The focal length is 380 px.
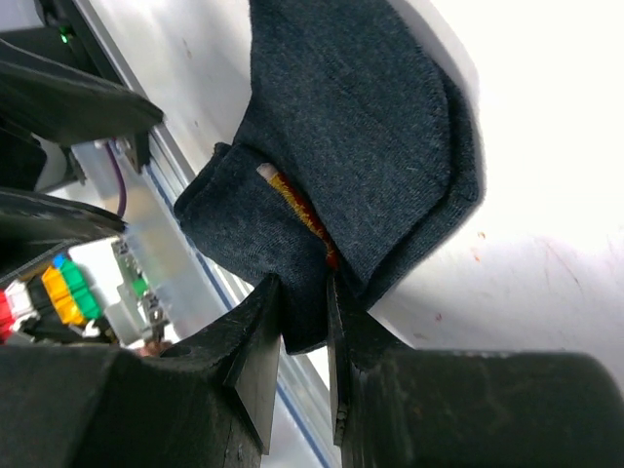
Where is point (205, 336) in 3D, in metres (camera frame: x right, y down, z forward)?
(-0.025, 0.023, 0.083)

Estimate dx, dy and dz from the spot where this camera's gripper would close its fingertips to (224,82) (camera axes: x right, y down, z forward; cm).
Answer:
(-3.6, -8.3, 1.5)

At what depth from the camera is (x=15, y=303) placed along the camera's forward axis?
2.210 m

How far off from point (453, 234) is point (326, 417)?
18.6 centimetres

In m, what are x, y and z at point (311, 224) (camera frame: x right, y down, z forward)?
(-0.003, -0.003, 0.135)

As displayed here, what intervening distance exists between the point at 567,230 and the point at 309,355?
0.175 m

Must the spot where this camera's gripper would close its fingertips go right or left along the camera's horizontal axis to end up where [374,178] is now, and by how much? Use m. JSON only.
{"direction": "right", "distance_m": 0.021}

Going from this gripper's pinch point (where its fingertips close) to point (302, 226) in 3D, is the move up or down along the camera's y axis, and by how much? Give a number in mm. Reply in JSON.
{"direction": "up", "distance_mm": 20}

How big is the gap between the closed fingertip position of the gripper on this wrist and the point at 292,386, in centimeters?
15.0

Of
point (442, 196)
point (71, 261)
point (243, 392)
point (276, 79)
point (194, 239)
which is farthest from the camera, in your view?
point (71, 261)

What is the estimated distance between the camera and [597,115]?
0.065 m

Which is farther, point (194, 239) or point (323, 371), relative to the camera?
point (323, 371)

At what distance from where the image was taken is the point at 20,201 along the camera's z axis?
104 mm

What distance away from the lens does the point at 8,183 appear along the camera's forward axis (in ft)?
0.514

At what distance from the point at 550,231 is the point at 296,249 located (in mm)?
78

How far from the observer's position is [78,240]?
121 mm

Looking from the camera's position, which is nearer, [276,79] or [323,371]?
[276,79]

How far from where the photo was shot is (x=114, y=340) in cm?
97.4

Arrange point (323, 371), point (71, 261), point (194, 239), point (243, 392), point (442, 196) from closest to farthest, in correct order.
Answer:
point (243, 392) < point (442, 196) < point (194, 239) < point (323, 371) < point (71, 261)

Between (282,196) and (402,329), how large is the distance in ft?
0.213

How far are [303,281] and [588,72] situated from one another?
9.7 centimetres

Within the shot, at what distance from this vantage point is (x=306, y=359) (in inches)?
9.06

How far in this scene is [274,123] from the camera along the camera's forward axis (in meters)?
0.132

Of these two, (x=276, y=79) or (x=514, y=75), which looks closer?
(x=514, y=75)

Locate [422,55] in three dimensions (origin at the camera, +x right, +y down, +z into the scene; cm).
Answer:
(2.2, -3.8, 8.2)

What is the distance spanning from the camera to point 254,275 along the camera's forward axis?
0.144 m

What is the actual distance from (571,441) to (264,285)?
4.06 inches
